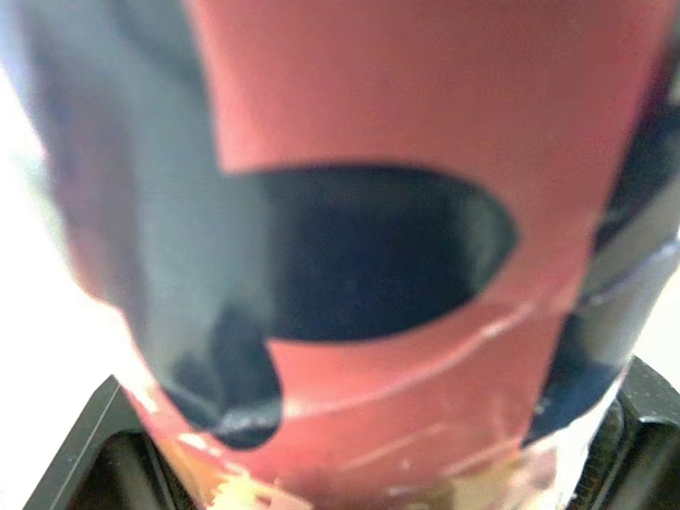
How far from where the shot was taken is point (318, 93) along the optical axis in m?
0.039

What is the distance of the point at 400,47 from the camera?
0.038 metres

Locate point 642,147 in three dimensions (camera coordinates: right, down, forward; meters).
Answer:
(0.036, -0.013, 0.051)

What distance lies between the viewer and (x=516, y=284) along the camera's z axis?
5.0 cm

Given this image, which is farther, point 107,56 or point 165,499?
point 165,499

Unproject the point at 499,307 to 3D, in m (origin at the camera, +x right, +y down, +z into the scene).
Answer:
(0.019, 0.006, 0.050)

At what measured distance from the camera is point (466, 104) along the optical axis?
0.041 metres

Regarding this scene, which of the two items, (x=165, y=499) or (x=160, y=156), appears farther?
(x=165, y=499)

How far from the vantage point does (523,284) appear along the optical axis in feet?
0.166

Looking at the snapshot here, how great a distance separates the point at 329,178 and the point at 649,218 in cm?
4.6

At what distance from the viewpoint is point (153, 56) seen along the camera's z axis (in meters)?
0.040

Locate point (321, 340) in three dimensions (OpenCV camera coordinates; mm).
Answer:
(-2, 9, 48)

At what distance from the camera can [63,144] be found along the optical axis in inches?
1.86

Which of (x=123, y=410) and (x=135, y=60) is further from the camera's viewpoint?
(x=123, y=410)

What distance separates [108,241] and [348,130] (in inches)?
1.24

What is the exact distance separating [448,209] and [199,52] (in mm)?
28

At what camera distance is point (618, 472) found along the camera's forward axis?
0.203 feet

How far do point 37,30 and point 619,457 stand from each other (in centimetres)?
9.0

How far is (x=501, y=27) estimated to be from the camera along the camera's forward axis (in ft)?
0.127

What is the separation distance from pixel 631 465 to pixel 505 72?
58 mm
